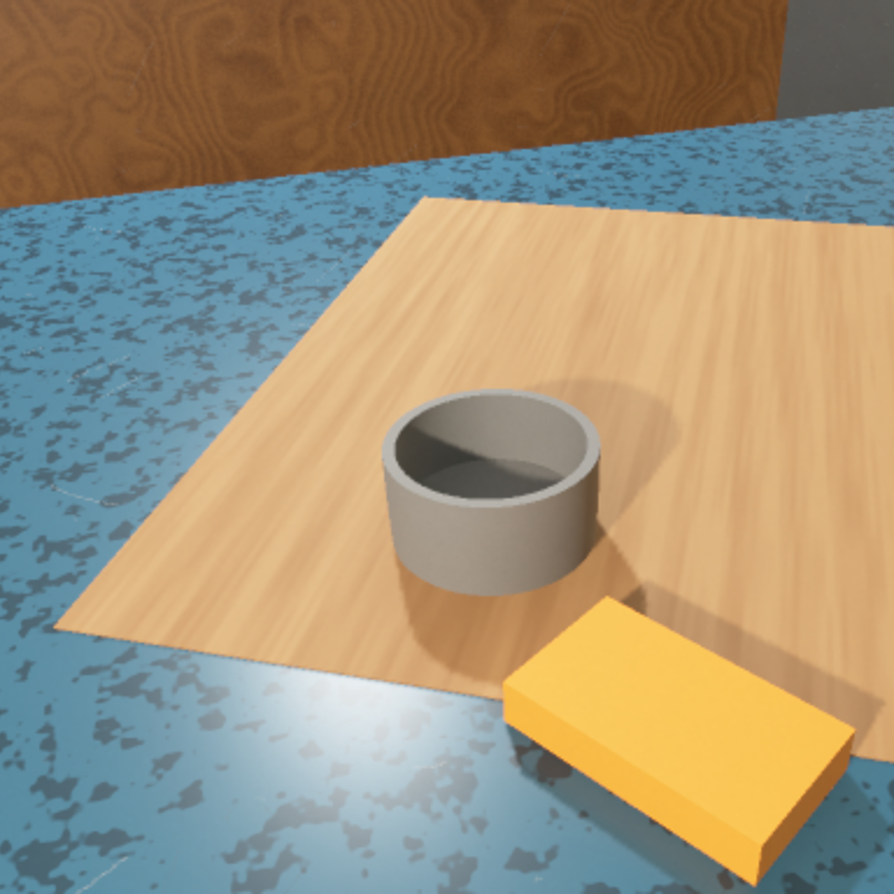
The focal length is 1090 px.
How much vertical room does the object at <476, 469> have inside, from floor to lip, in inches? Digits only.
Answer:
0.8
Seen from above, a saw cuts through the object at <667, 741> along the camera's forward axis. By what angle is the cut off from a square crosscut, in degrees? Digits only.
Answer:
45
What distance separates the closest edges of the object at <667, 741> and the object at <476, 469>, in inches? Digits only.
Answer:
0.8
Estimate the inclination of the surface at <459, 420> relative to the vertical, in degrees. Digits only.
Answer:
0
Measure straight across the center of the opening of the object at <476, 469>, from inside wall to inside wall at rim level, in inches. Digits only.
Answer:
1.9
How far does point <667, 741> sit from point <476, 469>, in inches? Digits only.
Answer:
4.3
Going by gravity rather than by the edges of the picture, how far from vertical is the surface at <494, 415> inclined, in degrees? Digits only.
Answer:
0
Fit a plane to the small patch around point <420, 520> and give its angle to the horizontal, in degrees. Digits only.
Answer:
89
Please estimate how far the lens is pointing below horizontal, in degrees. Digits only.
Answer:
33
